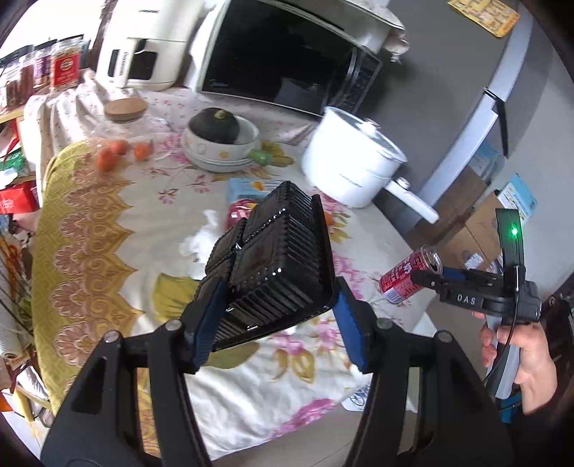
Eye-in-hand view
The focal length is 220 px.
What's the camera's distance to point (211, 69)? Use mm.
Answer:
359
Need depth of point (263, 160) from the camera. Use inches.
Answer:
15.6
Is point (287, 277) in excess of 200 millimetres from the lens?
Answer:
no
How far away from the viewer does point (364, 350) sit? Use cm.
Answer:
6.4
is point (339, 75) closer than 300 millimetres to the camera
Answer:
no
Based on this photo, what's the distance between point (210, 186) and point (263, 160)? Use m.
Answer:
0.110
